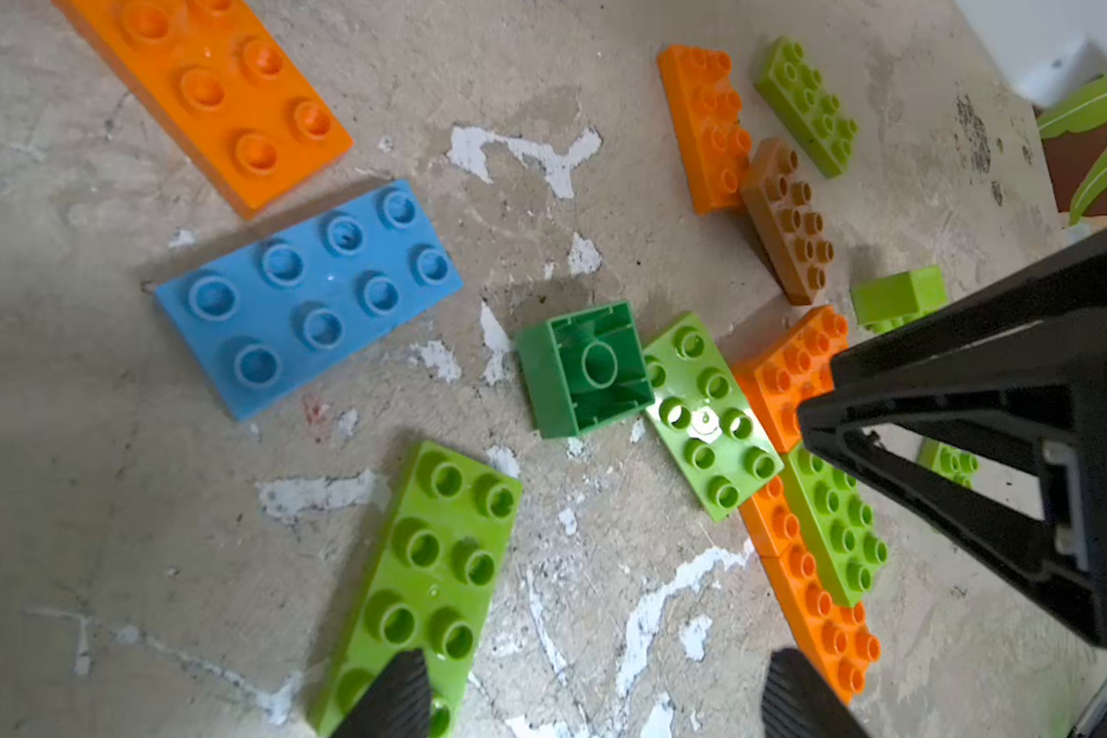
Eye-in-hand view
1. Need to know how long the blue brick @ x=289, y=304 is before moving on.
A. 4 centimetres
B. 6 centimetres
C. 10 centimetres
B
